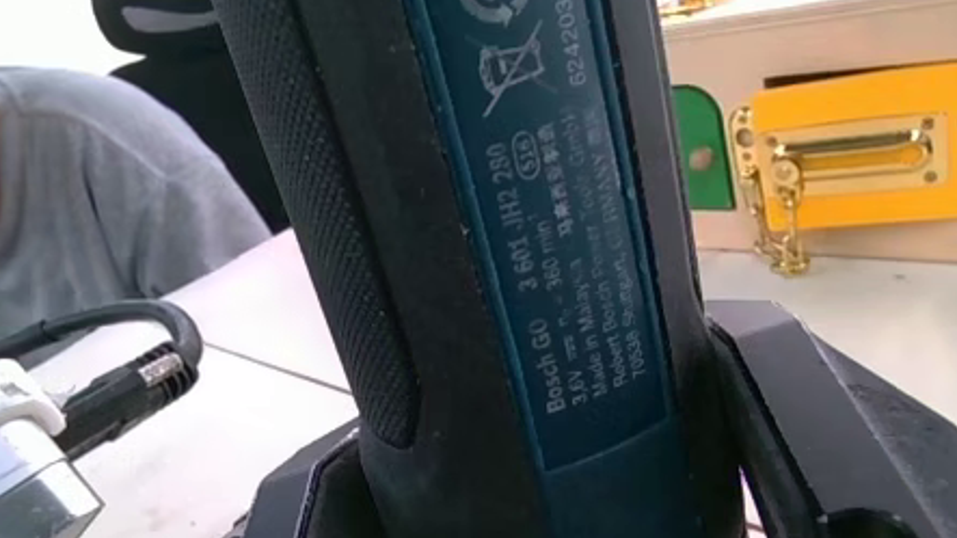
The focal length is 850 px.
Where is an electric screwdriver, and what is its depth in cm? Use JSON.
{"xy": [435, 9], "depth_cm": 5.7}
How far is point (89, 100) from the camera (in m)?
0.824
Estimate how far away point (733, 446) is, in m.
0.077
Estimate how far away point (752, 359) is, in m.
0.072
